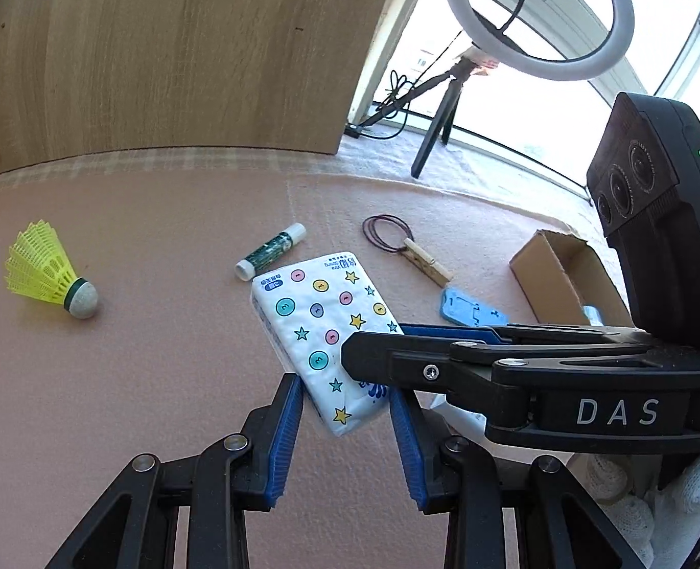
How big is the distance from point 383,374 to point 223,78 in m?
0.326

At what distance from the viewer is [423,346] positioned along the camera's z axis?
96 millimetres

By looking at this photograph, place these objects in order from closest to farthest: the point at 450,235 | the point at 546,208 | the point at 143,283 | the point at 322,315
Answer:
the point at 322,315, the point at 143,283, the point at 450,235, the point at 546,208

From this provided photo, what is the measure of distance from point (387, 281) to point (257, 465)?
223 mm

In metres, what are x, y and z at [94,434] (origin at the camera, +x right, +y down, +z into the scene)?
(-0.158, 0.090, 0.129)

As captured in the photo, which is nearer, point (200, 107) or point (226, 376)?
point (226, 376)

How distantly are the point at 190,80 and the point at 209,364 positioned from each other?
282mm

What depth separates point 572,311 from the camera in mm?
281

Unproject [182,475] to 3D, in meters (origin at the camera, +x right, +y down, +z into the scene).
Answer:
(-0.044, 0.049, 0.062)

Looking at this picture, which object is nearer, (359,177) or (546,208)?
(359,177)

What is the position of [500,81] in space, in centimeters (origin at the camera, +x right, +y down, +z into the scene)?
(31.1, -42.3, 49.5)

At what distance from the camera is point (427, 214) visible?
1.195 feet

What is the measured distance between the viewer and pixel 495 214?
434mm

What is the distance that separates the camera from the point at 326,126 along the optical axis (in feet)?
1.127

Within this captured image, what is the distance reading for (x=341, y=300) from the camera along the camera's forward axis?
131 mm

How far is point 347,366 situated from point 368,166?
329 millimetres

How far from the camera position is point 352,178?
35.3 centimetres

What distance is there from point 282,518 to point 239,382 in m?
0.091

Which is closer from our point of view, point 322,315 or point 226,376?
point 322,315

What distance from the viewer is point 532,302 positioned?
13.24 inches

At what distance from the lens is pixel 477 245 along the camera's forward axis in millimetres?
366

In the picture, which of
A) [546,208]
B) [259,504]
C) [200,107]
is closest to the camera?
[259,504]

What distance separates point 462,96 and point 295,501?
0.673m
